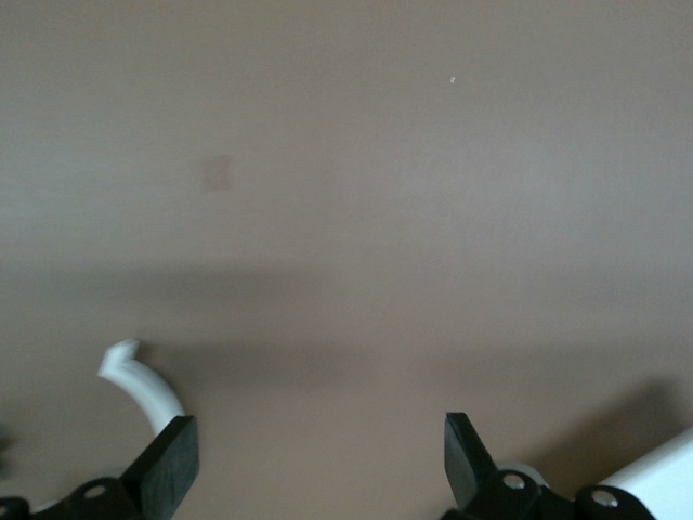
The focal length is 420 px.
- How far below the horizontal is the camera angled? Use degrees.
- 86°
